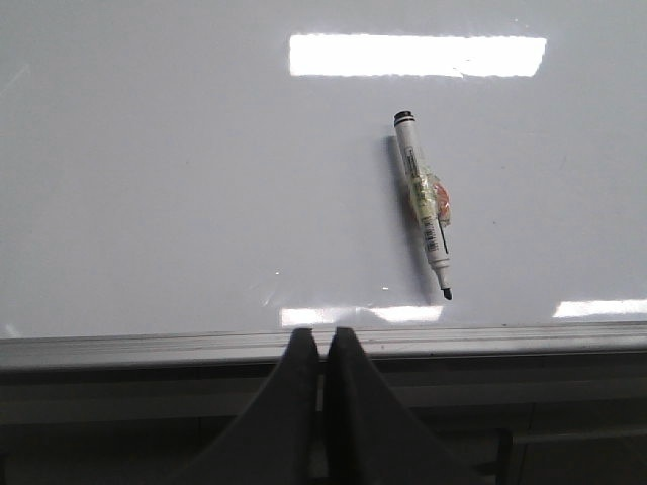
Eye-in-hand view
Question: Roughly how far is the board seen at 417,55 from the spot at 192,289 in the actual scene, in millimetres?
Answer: 251 mm

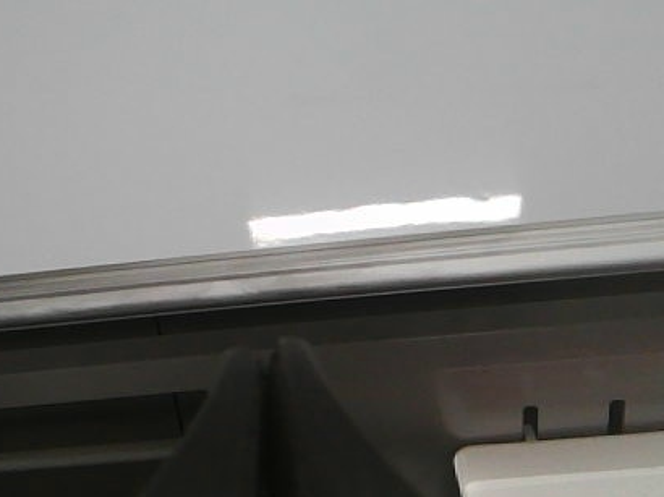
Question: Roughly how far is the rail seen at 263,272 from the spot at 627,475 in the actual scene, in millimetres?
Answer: 209 mm

